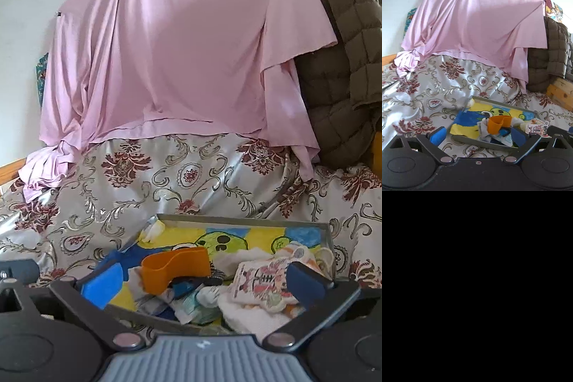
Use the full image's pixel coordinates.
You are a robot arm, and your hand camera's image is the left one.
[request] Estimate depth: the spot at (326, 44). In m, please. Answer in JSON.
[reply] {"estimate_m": 0.536}
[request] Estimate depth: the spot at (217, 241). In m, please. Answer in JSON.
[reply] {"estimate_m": 0.480}
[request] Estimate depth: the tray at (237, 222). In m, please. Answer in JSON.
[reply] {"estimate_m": 0.497}
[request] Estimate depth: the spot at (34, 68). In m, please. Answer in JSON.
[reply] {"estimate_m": 1.092}
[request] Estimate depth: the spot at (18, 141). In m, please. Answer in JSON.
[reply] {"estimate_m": 1.219}
